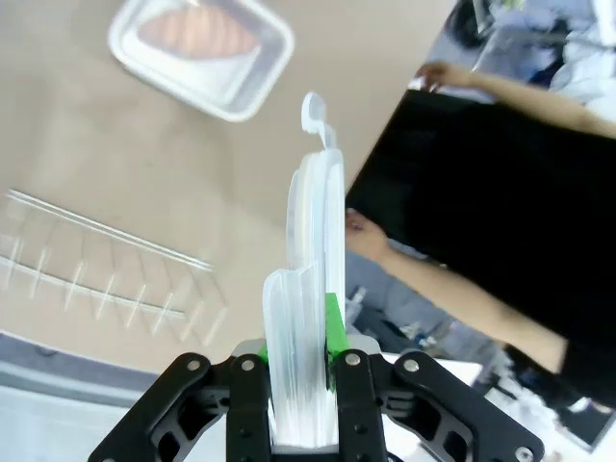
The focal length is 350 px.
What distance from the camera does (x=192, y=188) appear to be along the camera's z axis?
0.44m

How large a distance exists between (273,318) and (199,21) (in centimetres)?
34.7

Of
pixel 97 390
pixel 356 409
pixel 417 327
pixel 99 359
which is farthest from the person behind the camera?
pixel 417 327

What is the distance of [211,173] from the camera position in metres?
0.44

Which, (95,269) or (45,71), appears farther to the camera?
(95,269)

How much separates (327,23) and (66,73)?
13.93 inches

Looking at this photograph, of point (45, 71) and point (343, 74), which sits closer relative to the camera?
point (45, 71)

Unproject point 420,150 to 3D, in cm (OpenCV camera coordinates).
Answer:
(21.5, -17.0, 64.2)

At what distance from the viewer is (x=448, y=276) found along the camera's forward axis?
58.0cm

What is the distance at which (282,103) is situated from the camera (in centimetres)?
45.7

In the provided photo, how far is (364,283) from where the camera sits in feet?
7.04

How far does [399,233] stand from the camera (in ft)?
2.29

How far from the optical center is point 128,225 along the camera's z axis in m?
0.41

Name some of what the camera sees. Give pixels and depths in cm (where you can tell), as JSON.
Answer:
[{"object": "croissant", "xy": [197, 33], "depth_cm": 32.3}, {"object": "translucent plastic lid", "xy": [310, 279]}, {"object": "wire rack", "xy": [107, 261]}]

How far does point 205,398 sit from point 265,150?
0.41 m

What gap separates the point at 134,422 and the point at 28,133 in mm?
385

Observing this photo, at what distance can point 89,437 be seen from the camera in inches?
47.79

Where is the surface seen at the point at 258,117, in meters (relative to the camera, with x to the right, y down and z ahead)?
(-0.067, -0.161, 0.447)
